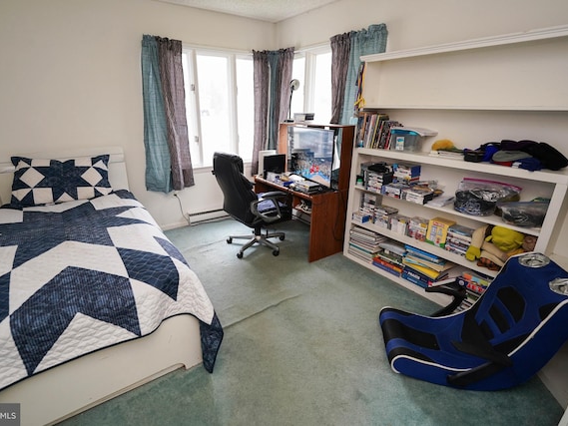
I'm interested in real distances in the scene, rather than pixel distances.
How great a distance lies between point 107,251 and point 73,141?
1868mm

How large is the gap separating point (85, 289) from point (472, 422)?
76.5 inches

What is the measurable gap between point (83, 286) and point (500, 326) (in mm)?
2085

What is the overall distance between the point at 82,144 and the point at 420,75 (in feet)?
10.4

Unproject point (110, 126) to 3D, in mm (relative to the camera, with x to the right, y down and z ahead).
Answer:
(-1807, -901, 2961)

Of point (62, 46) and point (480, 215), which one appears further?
point (62, 46)

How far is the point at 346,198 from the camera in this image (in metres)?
2.92

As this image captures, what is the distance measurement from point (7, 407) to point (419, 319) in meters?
2.13

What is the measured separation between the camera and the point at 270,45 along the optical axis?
3833 mm

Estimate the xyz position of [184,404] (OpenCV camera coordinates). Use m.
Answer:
(-0.50, 0.96, 1.45)

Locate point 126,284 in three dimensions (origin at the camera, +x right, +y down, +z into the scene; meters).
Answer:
(-0.77, 0.35, 1.40)

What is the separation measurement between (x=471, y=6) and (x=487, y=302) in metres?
1.97

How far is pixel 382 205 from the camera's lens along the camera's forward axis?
2917 millimetres

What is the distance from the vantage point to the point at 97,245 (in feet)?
5.46

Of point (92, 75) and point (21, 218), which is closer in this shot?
point (21, 218)

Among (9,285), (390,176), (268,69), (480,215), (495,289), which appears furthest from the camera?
(268,69)

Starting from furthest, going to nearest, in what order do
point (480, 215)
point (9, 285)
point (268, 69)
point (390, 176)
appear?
1. point (268, 69)
2. point (390, 176)
3. point (480, 215)
4. point (9, 285)

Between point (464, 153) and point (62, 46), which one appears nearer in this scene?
point (464, 153)

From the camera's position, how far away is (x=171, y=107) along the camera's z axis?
3.16 meters

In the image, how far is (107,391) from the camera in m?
1.42

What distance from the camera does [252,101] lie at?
12.6ft

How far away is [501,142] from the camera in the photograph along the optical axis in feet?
6.43

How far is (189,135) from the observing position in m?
3.53
